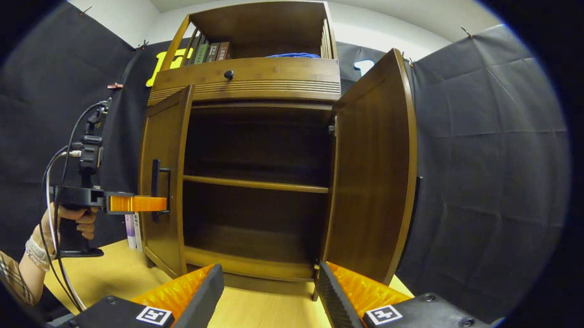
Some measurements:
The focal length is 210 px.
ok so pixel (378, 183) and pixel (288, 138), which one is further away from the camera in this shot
Pixel (288, 138).
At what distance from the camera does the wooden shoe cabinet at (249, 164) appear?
0.788 m.
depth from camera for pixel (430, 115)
0.950 m.
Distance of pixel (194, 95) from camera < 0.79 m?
Yes.
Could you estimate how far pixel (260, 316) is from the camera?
0.378 m.
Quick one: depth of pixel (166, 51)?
0.914 m.
